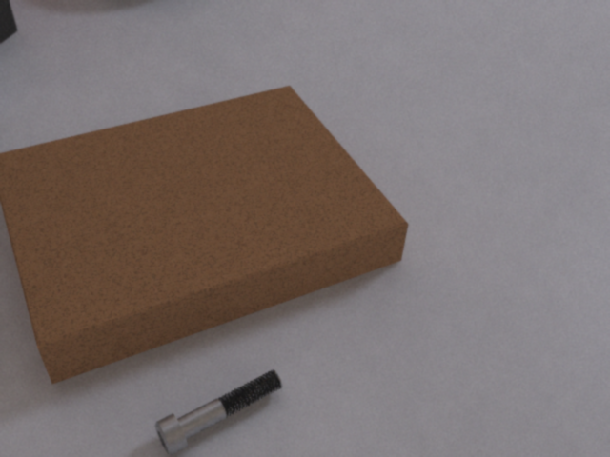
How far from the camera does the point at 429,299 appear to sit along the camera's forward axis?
28.7 centimetres

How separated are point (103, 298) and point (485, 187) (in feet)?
0.643

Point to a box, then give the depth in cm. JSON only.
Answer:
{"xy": [186, 225], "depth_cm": 27.9}

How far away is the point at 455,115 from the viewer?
387 millimetres

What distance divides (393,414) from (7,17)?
34.8 cm

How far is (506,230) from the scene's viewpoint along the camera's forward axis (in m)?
0.319

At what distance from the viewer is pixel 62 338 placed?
23.7 cm

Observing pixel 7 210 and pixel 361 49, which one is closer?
pixel 7 210

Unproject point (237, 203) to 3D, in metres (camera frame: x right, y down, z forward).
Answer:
(-0.029, -0.011, 0.290)

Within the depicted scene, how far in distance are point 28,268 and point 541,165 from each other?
0.256 meters

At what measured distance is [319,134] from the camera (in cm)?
32.8

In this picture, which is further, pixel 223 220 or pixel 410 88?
pixel 410 88

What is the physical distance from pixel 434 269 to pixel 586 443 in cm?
9.3

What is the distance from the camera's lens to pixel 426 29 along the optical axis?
0.460 metres

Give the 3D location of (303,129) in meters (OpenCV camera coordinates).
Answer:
(-0.001, -0.048, 0.330)

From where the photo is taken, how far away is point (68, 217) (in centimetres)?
28.0

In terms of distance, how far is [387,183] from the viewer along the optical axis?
0.341m

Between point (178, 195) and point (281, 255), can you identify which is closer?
point (281, 255)
